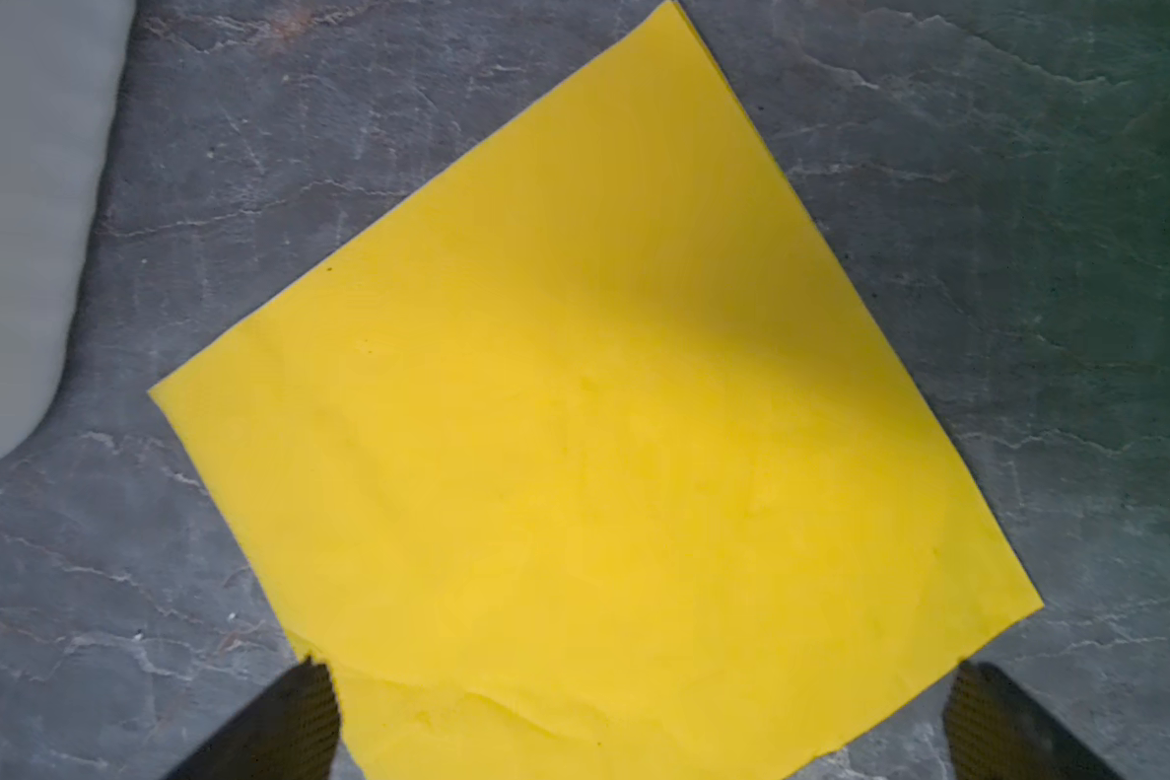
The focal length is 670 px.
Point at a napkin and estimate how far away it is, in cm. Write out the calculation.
Pixel: (584, 450)
Edges: (300, 657), (864, 306)
Apparent size = √((864 - 300)² + (657 - 306)²) = 664 px
Real size ≈ 20.1 cm
Distance from the camera = focal length · real size / apparent size = 670 · 20.1 / 664 = 20.3 cm
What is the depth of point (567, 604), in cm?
20.2
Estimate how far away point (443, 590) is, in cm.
20.6
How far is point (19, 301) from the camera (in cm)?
19.1
